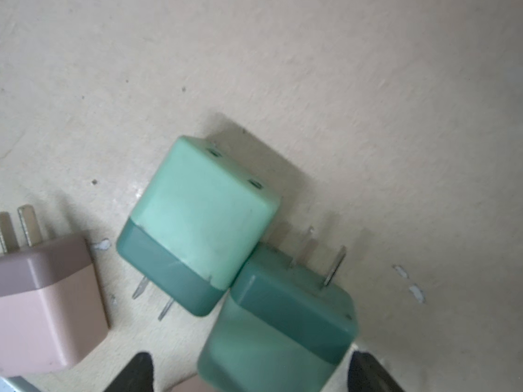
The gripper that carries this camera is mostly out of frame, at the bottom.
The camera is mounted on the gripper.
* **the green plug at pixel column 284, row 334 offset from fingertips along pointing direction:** 0.009 metres.
